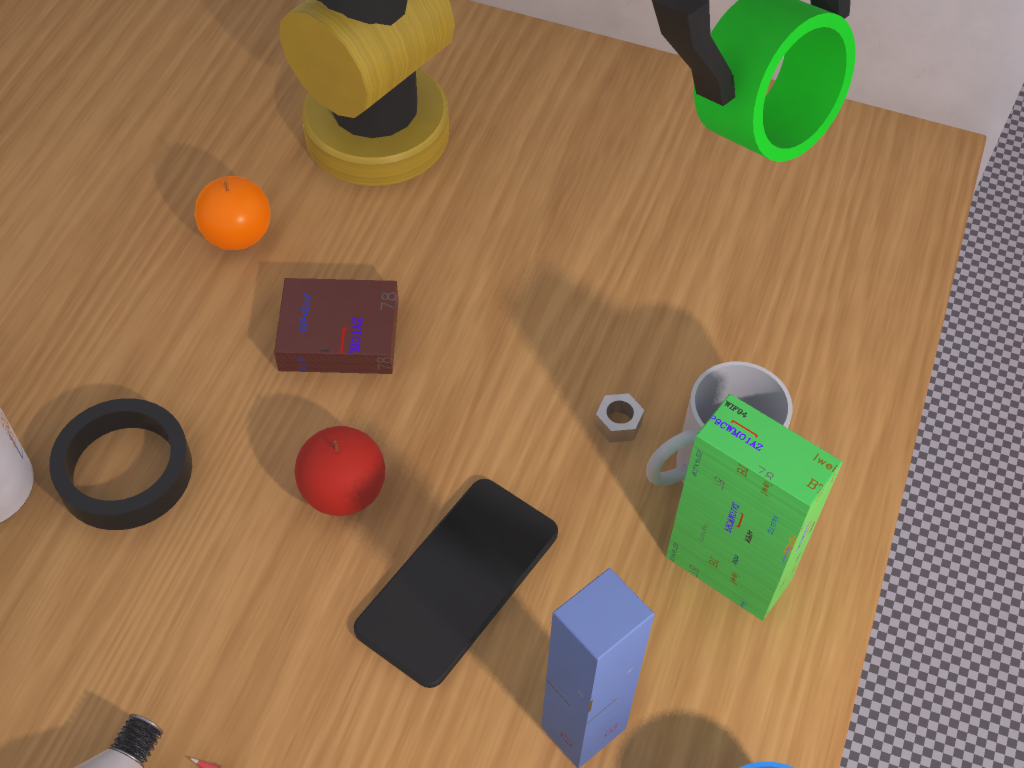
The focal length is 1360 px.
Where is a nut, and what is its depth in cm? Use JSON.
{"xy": [623, 407], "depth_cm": 104.4}
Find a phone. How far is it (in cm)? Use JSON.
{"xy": [455, 582], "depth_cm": 96.0}
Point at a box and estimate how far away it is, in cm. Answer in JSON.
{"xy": [337, 326], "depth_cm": 105.8}
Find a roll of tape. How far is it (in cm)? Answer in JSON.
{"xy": [102, 425], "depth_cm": 102.3}
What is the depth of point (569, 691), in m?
0.814
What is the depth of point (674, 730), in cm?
91.2
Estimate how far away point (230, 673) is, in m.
0.929
